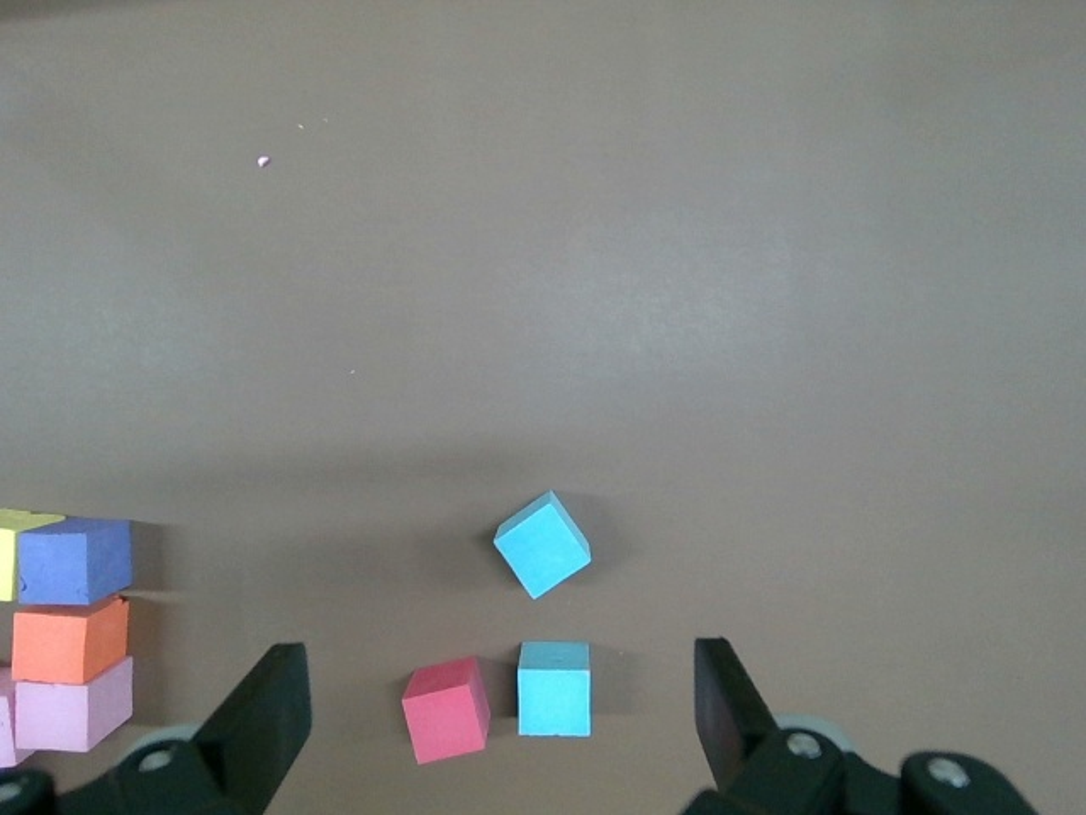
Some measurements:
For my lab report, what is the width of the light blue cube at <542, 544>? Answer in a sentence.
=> The light blue cube at <542, 544> is roughly 2.6 inches across.
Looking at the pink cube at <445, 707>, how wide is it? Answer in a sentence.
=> Side to side, the width of the pink cube at <445, 707> is about 2.7 inches.
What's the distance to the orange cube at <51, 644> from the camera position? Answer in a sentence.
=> The camera's distance to the orange cube at <51, 644> comes out to 22.0 inches.
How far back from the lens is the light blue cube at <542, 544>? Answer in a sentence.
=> The light blue cube at <542, 544> sits 21.5 inches from the camera.
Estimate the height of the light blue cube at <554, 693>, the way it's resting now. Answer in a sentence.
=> In this pose, the height of the light blue cube at <554, 693> is 2.2 inches.
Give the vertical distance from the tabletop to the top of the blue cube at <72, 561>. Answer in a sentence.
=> The top of the blue cube at <72, 561> is 2.5 inches above the tabletop.
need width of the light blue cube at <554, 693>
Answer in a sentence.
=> The span of the light blue cube at <554, 693> from edge to edge is 2.4 inches.
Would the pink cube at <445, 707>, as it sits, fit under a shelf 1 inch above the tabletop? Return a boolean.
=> False
